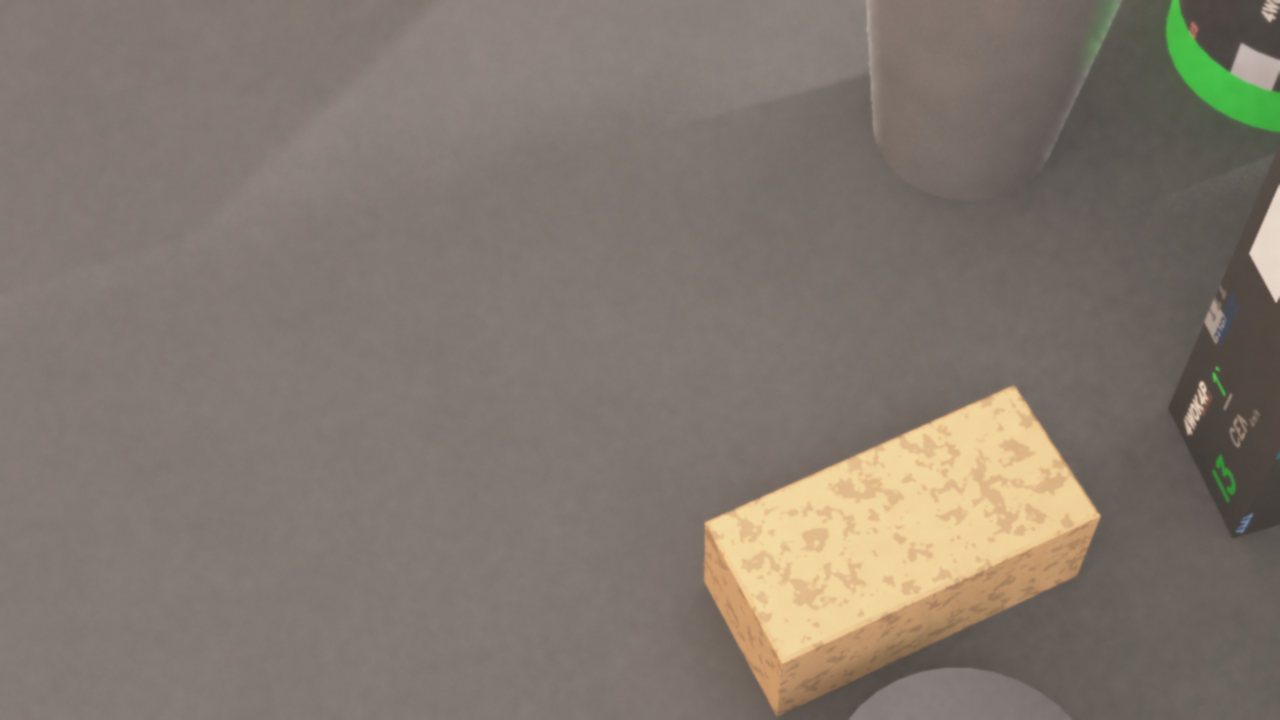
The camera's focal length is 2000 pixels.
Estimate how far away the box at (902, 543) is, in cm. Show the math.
Actual size: about 8.0 cm
Edge pixels: (728, 625), (1067, 466)
Size in the image = sqrt((1067 - 728)^2 + (625 - 466)^2) = 374 px
Depth = focal length * actual size / size in the image = 2000 * 8.0 / 374 = 42.8 cm
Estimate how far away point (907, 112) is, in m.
0.473
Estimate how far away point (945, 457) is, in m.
0.426
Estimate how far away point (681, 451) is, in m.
0.464
